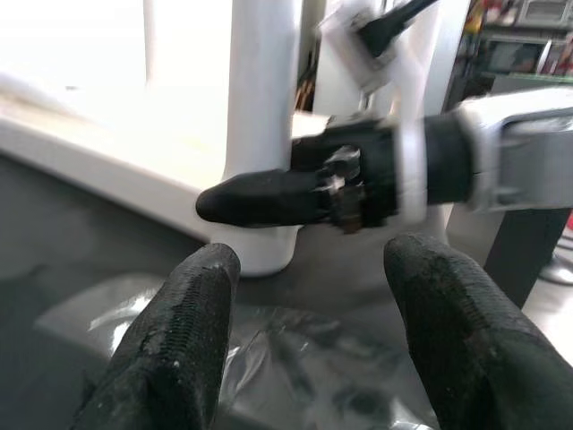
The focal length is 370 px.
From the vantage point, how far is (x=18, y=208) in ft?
0.972

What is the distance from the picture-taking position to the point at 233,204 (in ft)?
0.654

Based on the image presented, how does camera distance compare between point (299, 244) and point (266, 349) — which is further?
point (299, 244)

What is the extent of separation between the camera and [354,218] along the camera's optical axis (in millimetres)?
180

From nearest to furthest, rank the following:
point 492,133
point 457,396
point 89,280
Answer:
1. point 457,396
2. point 492,133
3. point 89,280

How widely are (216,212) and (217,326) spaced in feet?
0.453

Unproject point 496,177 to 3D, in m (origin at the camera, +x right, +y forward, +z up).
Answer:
(0.094, 0.164, 0.017)

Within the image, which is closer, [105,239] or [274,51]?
[274,51]

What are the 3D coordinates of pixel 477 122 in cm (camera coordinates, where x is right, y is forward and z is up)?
(8.4, 16.2, 4.2)

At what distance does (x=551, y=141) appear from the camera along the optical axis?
0.496 feet

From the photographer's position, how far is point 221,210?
8.08 inches

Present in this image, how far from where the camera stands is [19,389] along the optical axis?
0.149 m

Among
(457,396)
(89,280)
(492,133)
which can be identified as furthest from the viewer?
(89,280)

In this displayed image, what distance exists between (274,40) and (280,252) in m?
0.126

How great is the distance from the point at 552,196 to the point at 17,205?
0.365 m

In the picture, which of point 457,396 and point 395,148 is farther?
point 395,148

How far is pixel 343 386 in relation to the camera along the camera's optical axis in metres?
0.165

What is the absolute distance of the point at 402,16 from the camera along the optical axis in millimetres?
167

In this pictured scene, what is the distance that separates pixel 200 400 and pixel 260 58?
168 millimetres

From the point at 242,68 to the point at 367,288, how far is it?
15.5 centimetres

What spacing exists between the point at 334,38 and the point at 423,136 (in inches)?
2.72

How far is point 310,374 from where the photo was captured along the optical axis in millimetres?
169

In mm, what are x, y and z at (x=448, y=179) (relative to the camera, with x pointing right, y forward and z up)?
(75, 170, 17)
